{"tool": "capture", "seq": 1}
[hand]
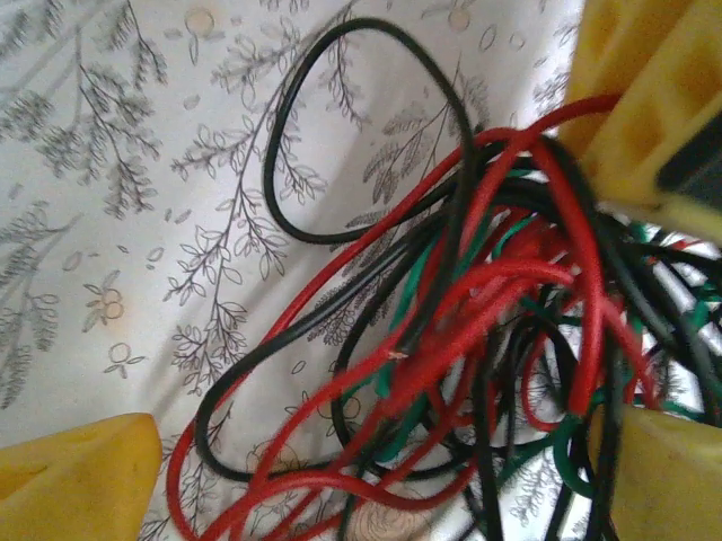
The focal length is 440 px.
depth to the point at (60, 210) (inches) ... 5.1
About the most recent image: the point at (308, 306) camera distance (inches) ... 5.4
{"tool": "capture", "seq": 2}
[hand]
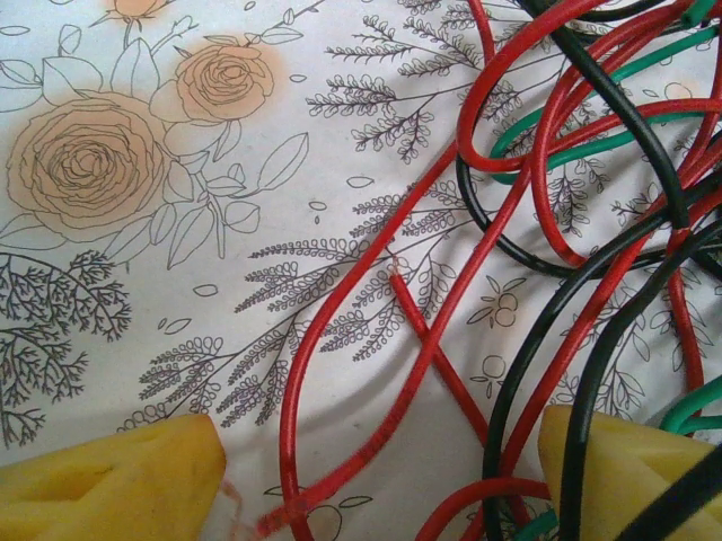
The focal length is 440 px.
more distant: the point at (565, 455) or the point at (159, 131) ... point at (159, 131)
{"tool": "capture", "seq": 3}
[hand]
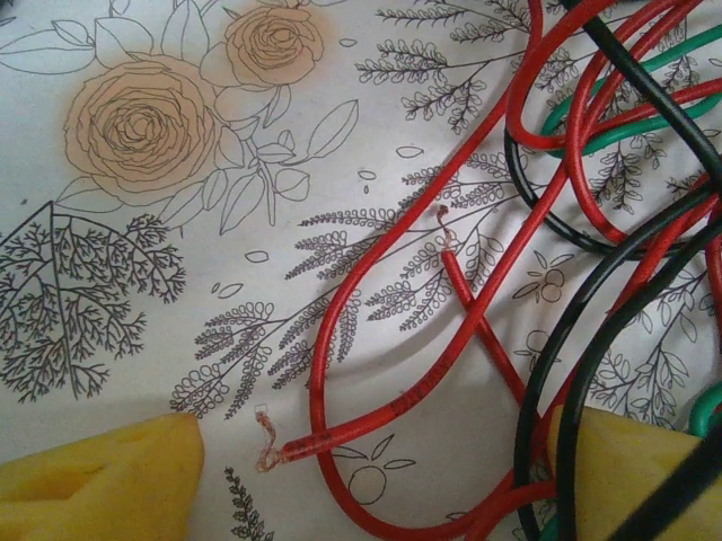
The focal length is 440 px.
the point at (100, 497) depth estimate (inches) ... 2.4
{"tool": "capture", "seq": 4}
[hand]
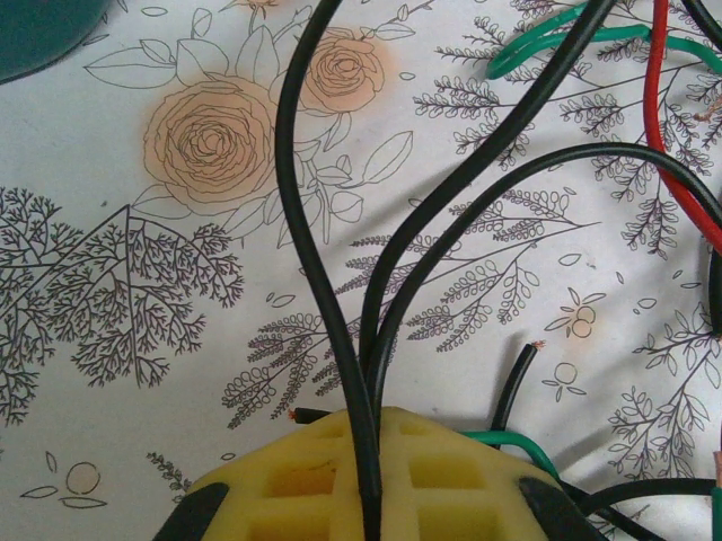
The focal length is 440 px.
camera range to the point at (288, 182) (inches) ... 3.0
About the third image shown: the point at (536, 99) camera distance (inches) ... 4.8
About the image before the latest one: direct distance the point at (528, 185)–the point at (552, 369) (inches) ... 1.8
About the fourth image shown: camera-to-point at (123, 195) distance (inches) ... 4.6
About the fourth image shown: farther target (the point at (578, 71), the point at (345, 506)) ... point at (578, 71)
